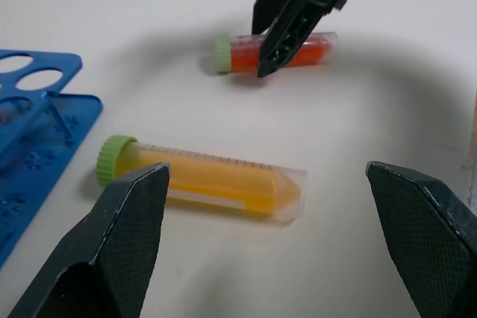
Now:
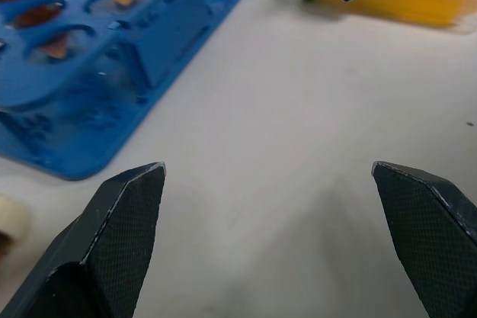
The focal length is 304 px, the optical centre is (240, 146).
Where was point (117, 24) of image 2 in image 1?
moved
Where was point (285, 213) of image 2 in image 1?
out of view
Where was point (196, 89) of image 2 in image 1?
out of view
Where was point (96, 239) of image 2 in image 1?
on the gripper
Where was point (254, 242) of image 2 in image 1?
out of view
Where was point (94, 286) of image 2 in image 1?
on the gripper
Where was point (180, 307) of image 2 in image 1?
out of view
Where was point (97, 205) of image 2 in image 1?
on the gripper
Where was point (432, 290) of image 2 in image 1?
on the gripper
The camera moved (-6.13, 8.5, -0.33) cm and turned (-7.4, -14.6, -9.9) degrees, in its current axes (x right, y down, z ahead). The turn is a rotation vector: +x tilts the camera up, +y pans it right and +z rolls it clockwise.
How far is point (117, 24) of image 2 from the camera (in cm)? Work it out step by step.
In image 1: it moved, so can't triangulate
Depth ≈ 12.7 cm
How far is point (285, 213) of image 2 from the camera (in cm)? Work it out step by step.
In image 1: out of view, so can't triangulate
Depth ≈ 11.5 cm
